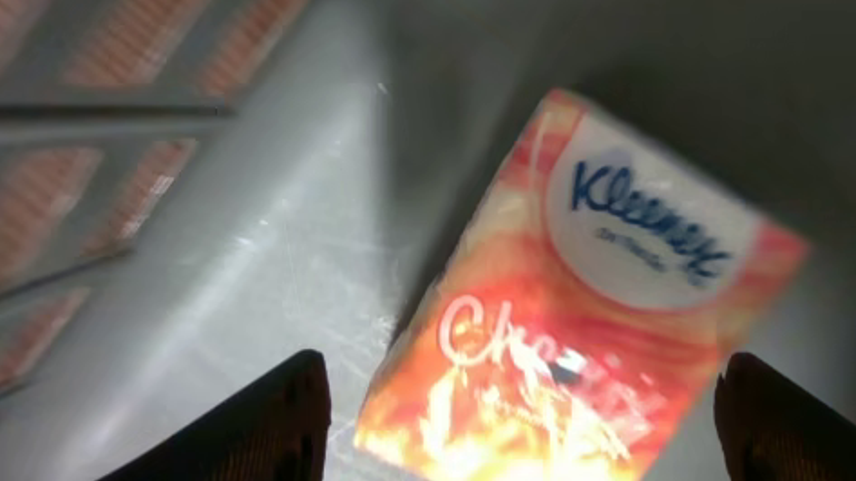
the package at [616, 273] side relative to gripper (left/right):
Right
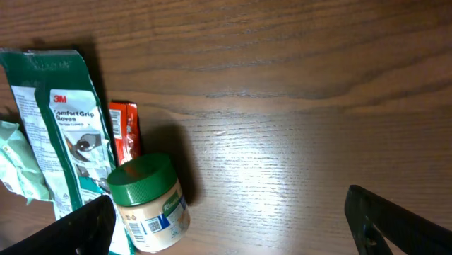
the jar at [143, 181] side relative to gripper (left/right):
Left
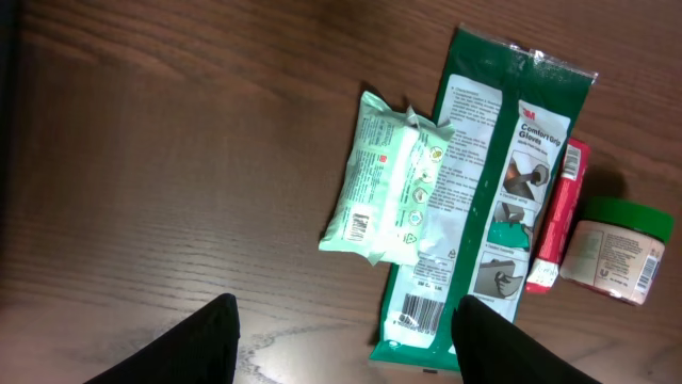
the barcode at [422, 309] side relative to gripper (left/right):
Right
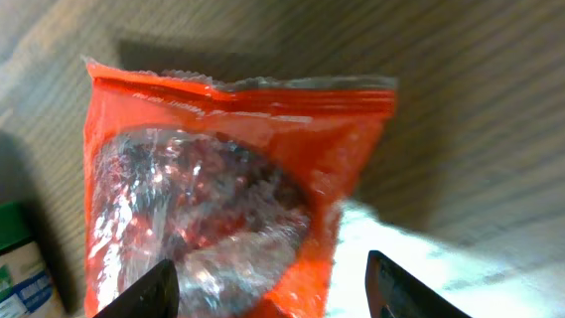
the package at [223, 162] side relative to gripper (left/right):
Left
